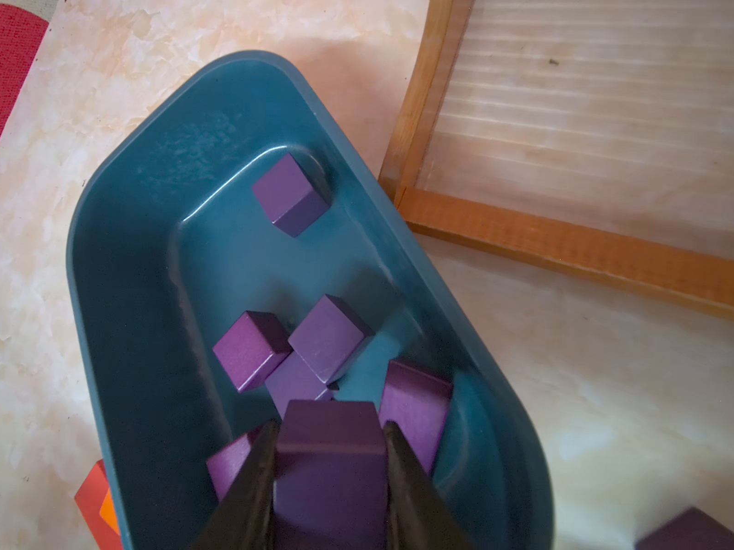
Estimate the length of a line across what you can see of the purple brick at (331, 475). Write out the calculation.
True span ≈ 2.6 cm
Edge pixels: (275, 475), (386, 475)
Span in the image = 386 - 275 = 111 px
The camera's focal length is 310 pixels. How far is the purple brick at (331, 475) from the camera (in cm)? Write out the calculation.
Distance = focal length * true span / span in the image = 310 * 2.6 / 111 = 7.3 cm
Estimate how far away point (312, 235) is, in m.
0.20
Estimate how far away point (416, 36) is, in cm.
20.0
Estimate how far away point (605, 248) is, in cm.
12.8
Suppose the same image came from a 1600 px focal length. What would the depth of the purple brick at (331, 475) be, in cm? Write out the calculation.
Distance = focal length * true span / span in the image = 1600 * 2.6 / 111 = 37.5 cm
